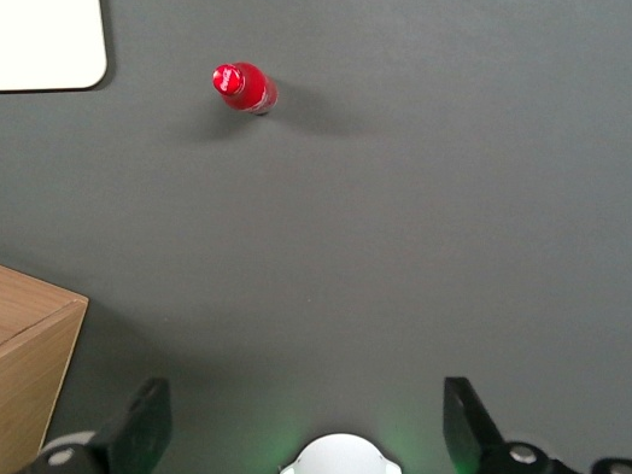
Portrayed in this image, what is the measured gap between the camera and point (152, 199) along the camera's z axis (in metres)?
0.660

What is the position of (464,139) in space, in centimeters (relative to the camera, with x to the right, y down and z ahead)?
(21.0, -13.8, 64.5)

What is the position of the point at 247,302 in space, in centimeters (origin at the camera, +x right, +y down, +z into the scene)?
(-10.0, 9.6, 69.3)

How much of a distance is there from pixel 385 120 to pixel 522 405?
0.500 metres

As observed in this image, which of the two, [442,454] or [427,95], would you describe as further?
[442,454]

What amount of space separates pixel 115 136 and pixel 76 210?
119mm

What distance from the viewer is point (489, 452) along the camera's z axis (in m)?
0.103

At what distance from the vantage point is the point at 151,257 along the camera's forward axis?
678 mm

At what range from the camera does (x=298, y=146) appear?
64.6 centimetres

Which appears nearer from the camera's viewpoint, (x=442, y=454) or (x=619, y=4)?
(x=619, y=4)

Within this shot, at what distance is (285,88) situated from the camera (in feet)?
2.065

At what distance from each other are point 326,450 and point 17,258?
0.532 m

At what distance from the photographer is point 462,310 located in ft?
2.289

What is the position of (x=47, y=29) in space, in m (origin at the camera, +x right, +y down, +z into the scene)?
(-0.350, -0.271, 0.606)

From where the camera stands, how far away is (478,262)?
68.2 cm

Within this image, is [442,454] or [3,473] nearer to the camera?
[3,473]

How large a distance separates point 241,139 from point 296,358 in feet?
1.103

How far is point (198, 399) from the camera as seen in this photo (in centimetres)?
72.7

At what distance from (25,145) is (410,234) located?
0.549 metres

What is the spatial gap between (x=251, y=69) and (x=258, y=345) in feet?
1.317

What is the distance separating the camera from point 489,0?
0.606 m
